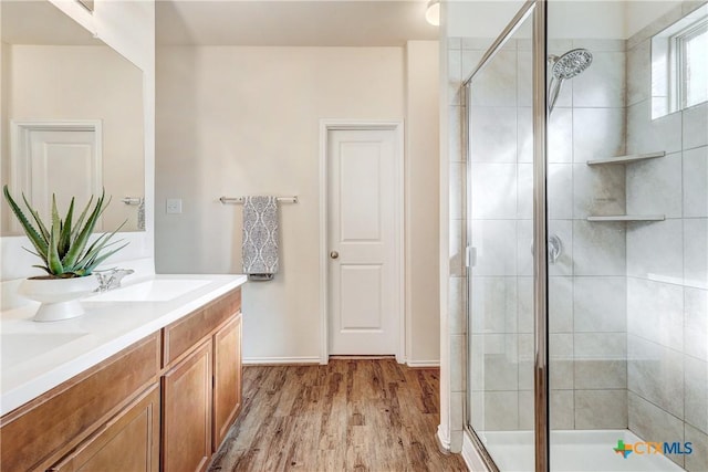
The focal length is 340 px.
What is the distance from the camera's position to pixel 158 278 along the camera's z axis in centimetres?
193

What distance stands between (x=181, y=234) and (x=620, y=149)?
2.95 metres

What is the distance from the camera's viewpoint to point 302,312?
9.35 ft

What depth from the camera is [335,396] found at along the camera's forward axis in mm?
2303

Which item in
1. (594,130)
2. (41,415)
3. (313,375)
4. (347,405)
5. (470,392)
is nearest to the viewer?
(41,415)

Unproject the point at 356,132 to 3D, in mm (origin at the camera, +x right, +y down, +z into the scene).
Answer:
(24, -908, 2939)

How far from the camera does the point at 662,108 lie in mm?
1274

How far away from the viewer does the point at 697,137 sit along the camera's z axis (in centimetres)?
119

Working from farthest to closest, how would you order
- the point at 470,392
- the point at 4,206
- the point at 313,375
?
the point at 313,375, the point at 470,392, the point at 4,206

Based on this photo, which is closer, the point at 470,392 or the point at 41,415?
the point at 41,415

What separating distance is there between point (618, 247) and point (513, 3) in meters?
1.26

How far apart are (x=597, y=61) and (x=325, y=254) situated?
2105 millimetres

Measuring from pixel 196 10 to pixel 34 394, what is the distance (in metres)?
2.64

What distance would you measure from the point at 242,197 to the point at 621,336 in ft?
8.48

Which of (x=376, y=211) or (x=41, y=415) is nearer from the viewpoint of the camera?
(x=41, y=415)

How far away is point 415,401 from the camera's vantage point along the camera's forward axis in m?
2.23

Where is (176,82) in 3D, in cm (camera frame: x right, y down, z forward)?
(-149, -129, 282)

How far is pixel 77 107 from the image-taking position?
1.49m

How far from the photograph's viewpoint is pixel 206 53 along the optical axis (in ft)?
9.27

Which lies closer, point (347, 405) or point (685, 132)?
point (685, 132)

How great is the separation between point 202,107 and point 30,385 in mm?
2661

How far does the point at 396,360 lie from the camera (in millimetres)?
2885

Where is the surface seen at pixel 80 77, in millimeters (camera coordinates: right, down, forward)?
(-1225, -708, 1506)
